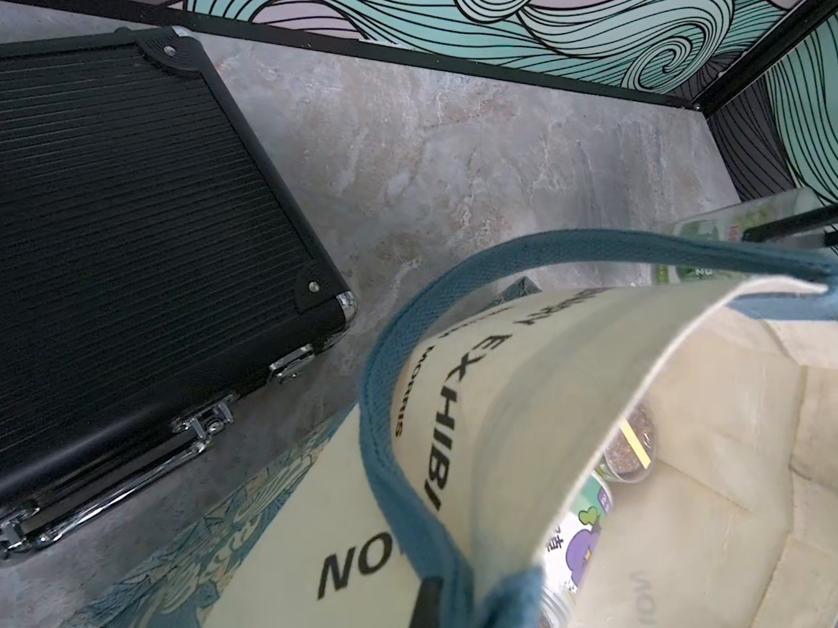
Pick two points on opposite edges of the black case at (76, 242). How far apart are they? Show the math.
True size ≈ 23.9 cm
Endpoints: (53, 40), (108, 510)
Size in pixels = √((108 − 53)² + (510 − 40)²) = 473 px
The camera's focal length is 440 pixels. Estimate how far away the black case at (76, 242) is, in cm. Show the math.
Distance from the camera = focal length × true size / size in pixels = 440 × 23.9 / 473 = 22.2 cm
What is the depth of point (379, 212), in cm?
37.8
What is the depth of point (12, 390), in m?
0.191
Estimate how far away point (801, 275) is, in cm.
11.7
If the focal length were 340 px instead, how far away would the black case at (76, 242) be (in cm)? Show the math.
Distance from the camera = focal length × true size / size in pixels = 340 × 23.9 / 473 = 17.2 cm
